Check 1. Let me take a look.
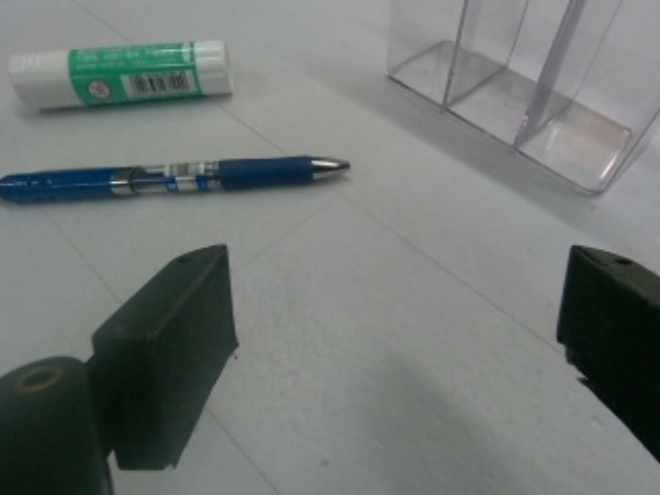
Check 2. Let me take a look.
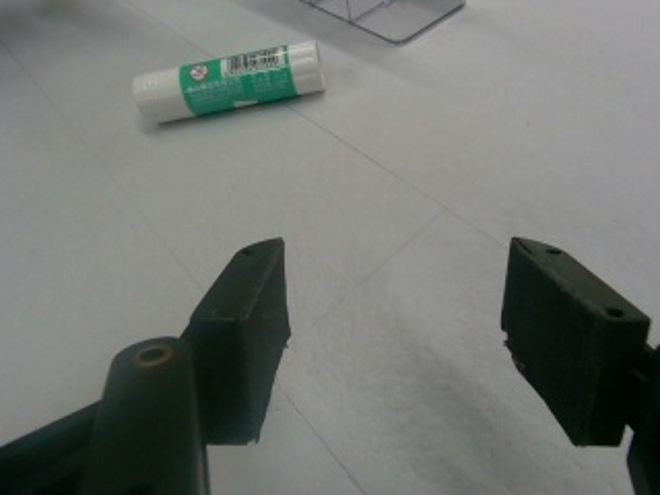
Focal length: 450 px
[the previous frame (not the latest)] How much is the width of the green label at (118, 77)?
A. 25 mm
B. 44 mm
A. 25 mm
